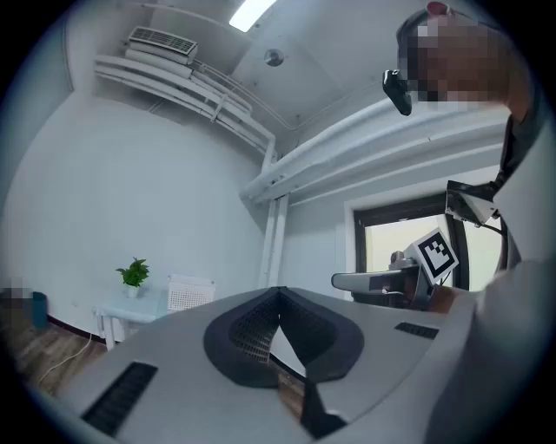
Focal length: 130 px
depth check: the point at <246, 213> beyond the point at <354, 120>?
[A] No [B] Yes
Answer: B
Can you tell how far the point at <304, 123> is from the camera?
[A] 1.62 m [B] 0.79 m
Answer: A
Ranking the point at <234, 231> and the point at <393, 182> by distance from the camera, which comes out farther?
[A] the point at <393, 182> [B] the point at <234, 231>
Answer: B
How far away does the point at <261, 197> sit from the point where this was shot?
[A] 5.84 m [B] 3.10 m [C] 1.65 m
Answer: C
